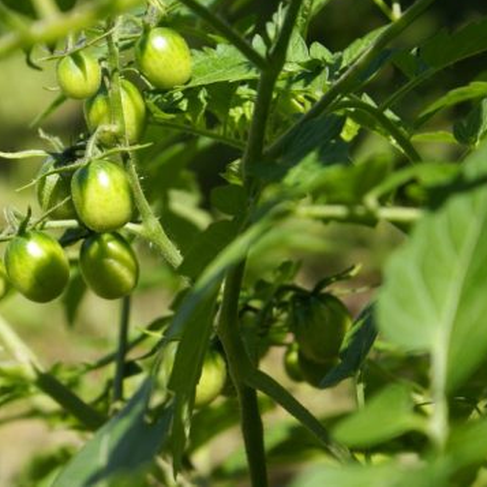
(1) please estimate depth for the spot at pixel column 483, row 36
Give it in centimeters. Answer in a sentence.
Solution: As far as I can tell, the spot at pixel column 483, row 36 is 64.6cm from the camera.
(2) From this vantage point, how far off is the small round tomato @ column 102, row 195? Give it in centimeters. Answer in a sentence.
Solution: The estimated depth of the small round tomato @ column 102, row 195 from the camera is 61.0cm.
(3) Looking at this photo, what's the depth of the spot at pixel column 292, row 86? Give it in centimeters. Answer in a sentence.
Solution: The camera is separated from the spot at pixel column 292, row 86 by 64.6cm.
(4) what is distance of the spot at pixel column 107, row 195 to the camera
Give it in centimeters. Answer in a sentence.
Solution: The spot at pixel column 107, row 195 has a depth from the camera of 61.0cm.
